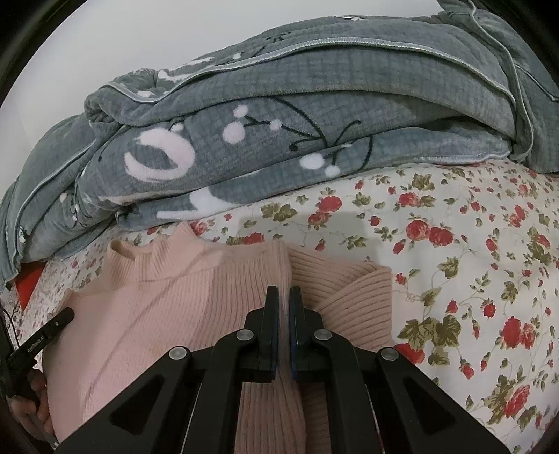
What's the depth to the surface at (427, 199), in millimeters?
152 mm, roughly.
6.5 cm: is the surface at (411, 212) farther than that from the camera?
Yes.
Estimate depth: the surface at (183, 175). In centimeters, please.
Approximately 20.3 cm.
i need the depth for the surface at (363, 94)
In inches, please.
The depth is 6.0 in.
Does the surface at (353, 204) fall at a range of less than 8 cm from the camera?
No.
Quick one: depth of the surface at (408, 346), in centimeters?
The camera is 9.1 cm from the surface at (408, 346).
